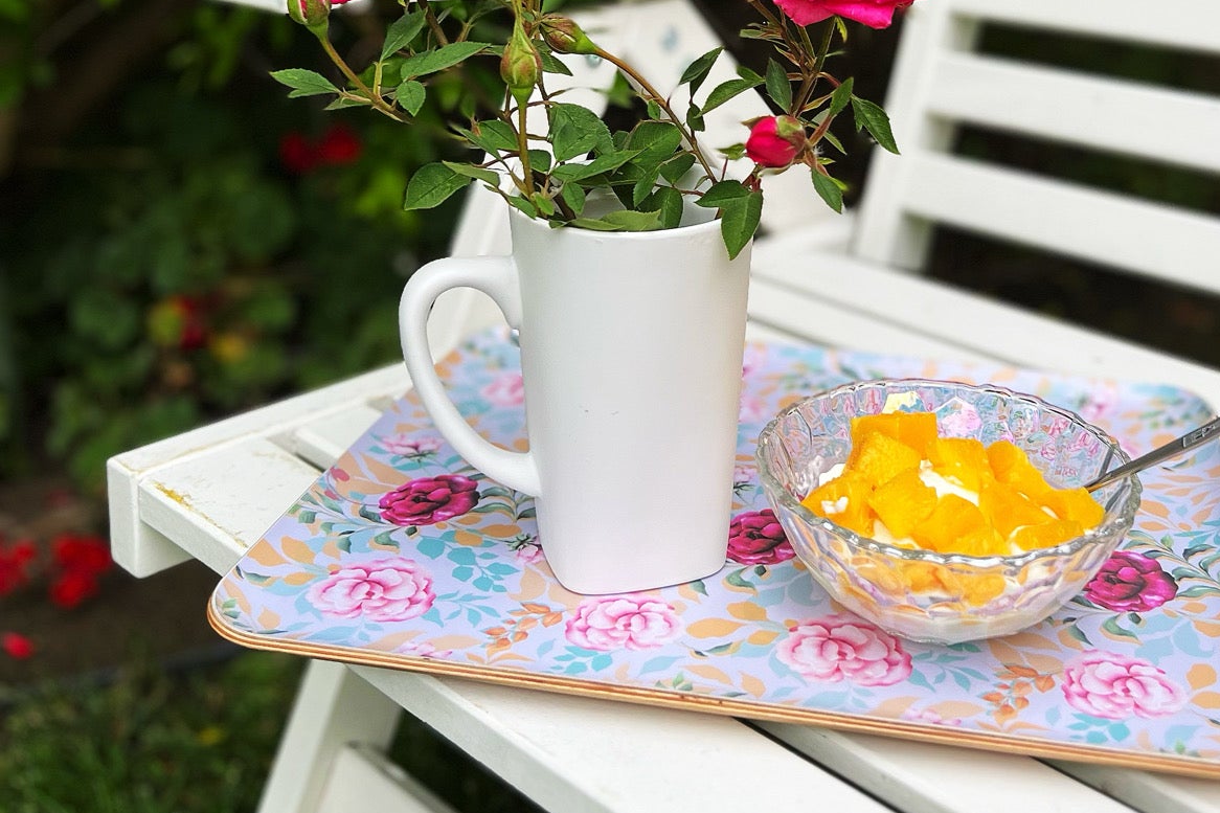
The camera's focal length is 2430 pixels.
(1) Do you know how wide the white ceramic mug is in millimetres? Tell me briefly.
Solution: The white ceramic mug: about 129 millimetres.
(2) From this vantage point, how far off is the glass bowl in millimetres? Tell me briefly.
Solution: The depth is 807 millimetres.
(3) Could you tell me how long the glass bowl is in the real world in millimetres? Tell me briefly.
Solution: Roughly 125 millimetres.
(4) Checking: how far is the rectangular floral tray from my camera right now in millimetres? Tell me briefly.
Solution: Somewhere near 869 millimetres.
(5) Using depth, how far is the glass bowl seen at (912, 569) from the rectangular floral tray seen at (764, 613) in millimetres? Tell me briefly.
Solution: Around 84 millimetres, point to point.
